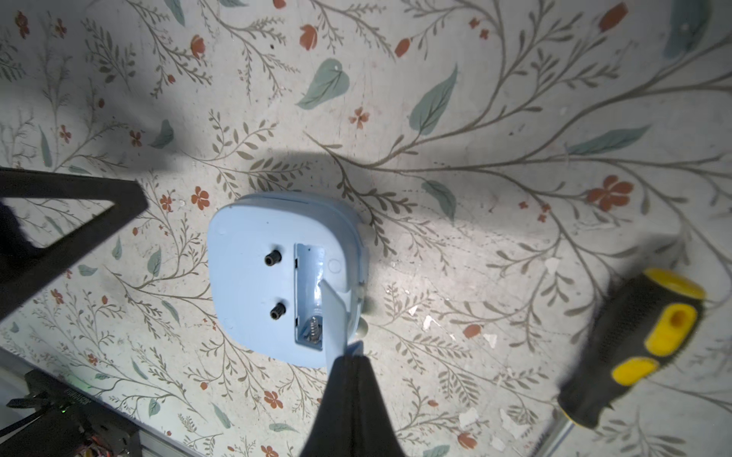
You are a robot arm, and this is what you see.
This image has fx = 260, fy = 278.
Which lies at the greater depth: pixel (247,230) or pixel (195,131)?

pixel (195,131)

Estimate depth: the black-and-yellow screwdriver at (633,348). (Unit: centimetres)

11.3

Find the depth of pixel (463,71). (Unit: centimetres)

12.7

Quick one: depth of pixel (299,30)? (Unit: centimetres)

14.4

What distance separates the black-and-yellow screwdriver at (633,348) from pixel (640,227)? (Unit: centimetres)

5.2

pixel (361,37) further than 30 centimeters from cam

no

